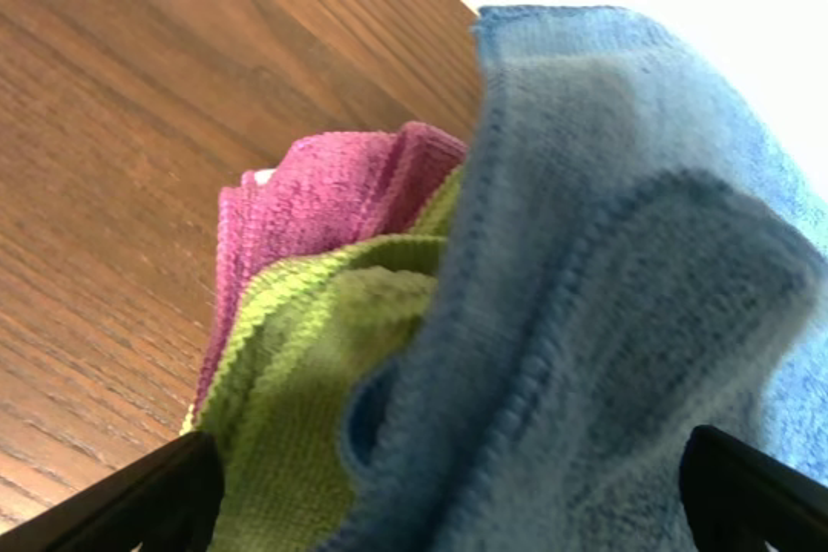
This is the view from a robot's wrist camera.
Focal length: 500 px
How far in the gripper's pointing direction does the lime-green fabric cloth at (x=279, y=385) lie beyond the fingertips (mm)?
Roughly 8 mm.

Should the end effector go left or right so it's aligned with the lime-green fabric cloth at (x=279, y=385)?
Left.

